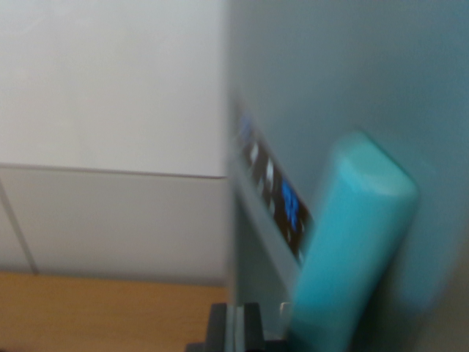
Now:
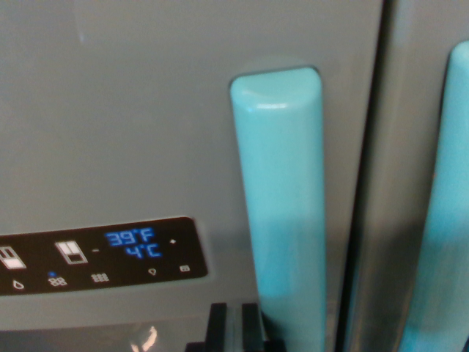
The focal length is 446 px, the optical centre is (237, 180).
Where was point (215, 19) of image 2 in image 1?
out of view
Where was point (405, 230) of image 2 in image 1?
out of view
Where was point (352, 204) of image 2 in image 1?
out of view
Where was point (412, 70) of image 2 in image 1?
out of view
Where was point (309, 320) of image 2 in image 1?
out of view
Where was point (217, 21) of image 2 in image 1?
out of view
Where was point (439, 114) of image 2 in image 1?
out of view
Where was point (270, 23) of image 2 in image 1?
out of view
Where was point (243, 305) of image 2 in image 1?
on the gripper
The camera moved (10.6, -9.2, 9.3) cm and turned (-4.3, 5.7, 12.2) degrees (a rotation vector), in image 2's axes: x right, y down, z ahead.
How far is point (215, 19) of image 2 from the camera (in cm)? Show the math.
In image 1: out of view, so can't triangulate
Depth ≈ 11.6 cm
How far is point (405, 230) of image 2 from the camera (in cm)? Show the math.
In image 1: out of view, so can't triangulate
Depth ≈ 15.3 cm
